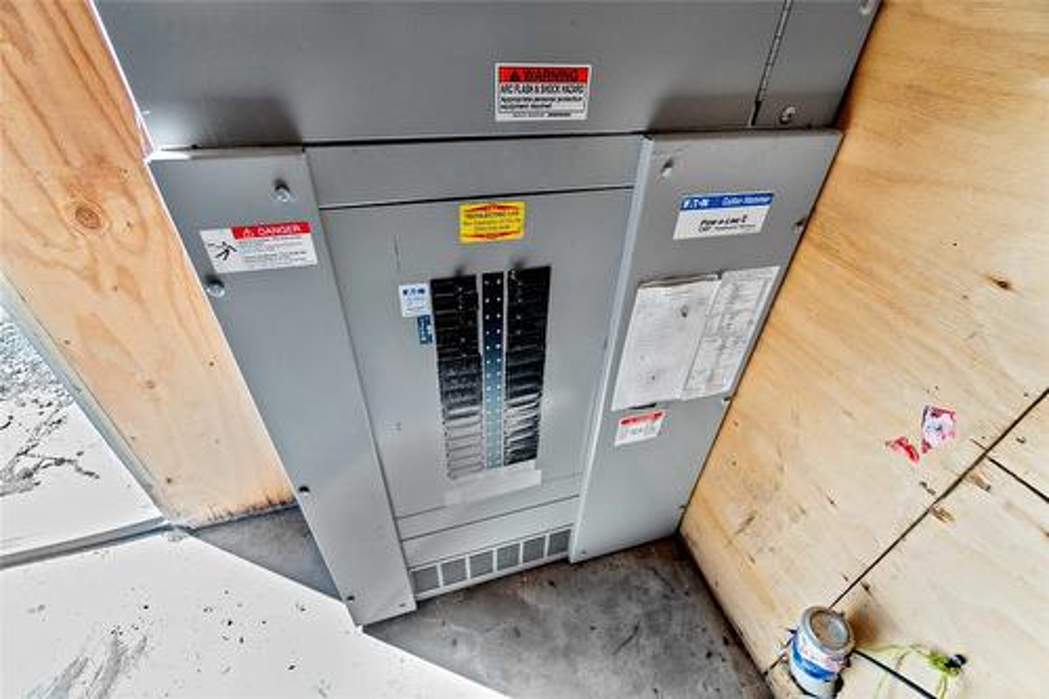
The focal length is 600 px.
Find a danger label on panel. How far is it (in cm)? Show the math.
Pixel: (259, 246)
Endpoints: (206, 248), (311, 244)
Size in the image = √((311 - 206)² + (248 - 244)²) = 105 px
Actual size ≈ 14.4 cm
Distance = focal length · actual size / size in the image = 600 · 14.4 / 105 = 82.3 cm
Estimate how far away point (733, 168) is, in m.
0.930
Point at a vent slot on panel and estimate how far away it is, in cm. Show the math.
Pixel: (489, 563)
Endpoints: (414, 584), (569, 538)
Size in the image = √((569 - 414)² + (584 - 538)²) = 162 px
Actual size ≈ 39.1 cm
Distance = focal length · actual size / size in the image = 600 · 39.1 / 162 = 144.8 cm
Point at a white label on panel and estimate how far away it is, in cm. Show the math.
Pixel: (729, 330)
Endpoints: (697, 397), (762, 267)
Size in the image = √((762 - 697)² + (397 - 267)²) = 145 px
Actual size ≈ 27.8 cm
Distance = focal length · actual size / size in the image = 600 · 27.8 / 145 = 115.0 cm
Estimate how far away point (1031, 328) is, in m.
0.753
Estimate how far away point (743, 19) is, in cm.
82.2
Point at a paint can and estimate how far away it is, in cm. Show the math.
Pixel: (819, 651)
Endpoints: (812, 695), (825, 607)
Size in the image = √((825 - 812)² + (695 - 607)²) = 89 px
Actual size ≈ 15.5 cm
Distance = focal length · actual size / size in the image = 600 · 15.5 / 89 = 104.5 cm
